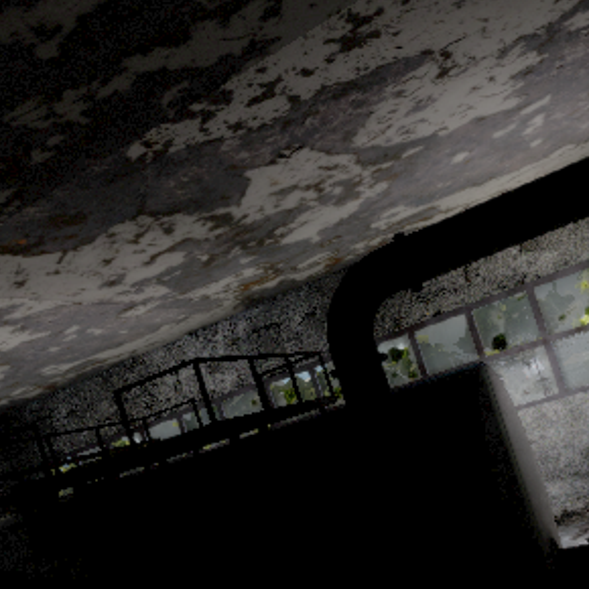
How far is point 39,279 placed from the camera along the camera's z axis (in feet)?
31.8

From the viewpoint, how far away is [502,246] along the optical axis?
751cm

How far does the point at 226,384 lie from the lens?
16.6m

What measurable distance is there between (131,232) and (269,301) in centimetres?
732

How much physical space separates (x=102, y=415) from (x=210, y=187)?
11.6 m

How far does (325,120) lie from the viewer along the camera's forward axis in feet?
26.1

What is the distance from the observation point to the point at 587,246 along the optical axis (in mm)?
13413

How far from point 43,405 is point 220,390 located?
6.17 meters

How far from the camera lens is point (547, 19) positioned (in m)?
7.44

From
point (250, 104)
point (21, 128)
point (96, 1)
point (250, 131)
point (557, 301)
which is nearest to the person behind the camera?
point (96, 1)

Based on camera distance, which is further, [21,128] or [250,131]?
[250,131]

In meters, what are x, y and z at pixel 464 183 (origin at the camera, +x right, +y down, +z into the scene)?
(3.00, -1.88, 12.18)

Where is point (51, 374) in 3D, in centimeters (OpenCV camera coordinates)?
(-622, 208, 1645)

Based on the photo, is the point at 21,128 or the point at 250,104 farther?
the point at 250,104

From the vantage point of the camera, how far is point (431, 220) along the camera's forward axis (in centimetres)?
1394

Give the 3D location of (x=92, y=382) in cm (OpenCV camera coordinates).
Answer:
(-580, 256, 1839)

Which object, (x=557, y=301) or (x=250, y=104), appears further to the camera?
(x=557, y=301)

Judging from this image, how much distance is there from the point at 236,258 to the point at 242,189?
121 inches

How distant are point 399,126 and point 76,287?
5509mm

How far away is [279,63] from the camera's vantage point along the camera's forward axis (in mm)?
6497

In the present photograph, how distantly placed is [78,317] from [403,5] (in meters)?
8.35

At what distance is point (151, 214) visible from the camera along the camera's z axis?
8806mm

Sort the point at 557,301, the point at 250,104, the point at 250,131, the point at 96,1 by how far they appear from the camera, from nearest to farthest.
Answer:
the point at 96,1 < the point at 250,104 < the point at 250,131 < the point at 557,301
